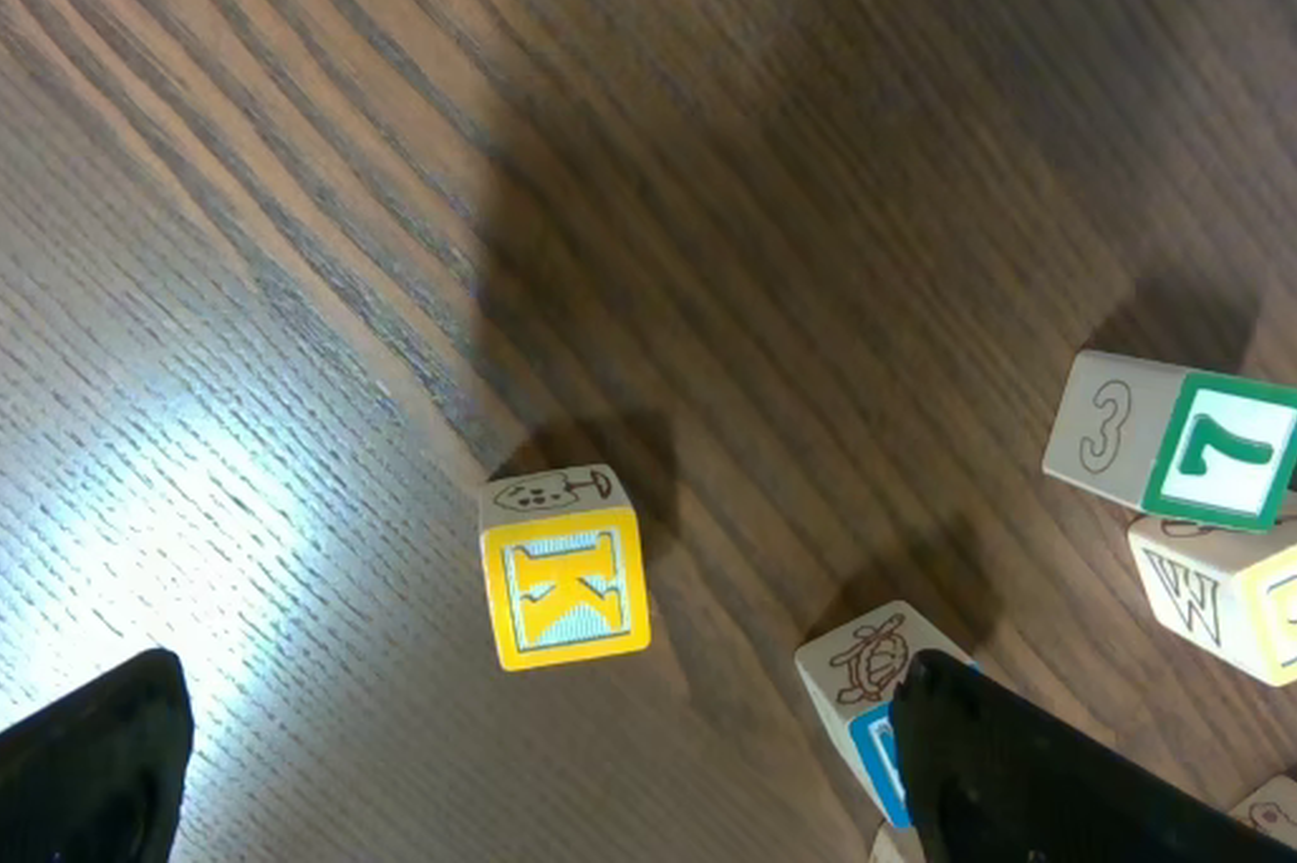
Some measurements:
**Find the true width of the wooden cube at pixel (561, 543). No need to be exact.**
approximately 30 millimetres

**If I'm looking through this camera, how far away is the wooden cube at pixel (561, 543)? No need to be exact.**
approximately 154 millimetres

